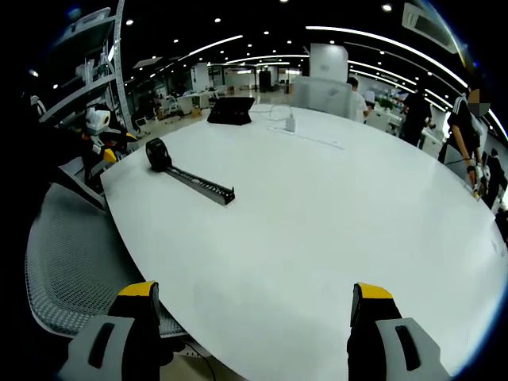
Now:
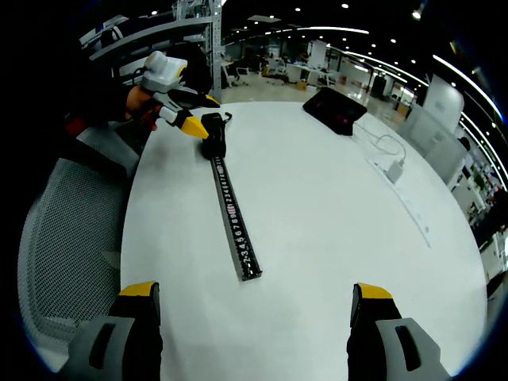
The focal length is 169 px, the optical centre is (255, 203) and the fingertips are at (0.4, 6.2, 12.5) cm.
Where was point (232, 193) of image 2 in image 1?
[197, 182]
